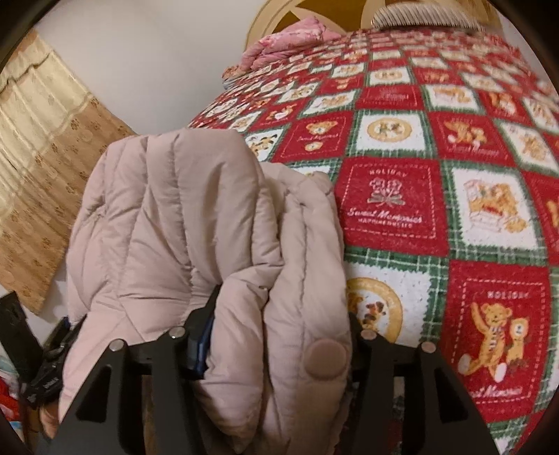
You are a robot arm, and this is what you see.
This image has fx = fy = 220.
Operator: Depth reading at the spot at (149, 230)?
Robot: 9.9 centimetres
Operator: Camera distance of the spot at (429, 309)?
Robot: 9.1 centimetres
Operator: Which object has the greater depth, the spot at (300, 187) or the spot at (166, 279)?
Robot: the spot at (300, 187)
Operator: How far is the spot at (149, 230) away from the spot at (182, 301)?
Robot: 4.1 centimetres
Operator: Say how far the spot at (304, 106) is from the spot at (400, 304).
Robot: 31.8 centimetres
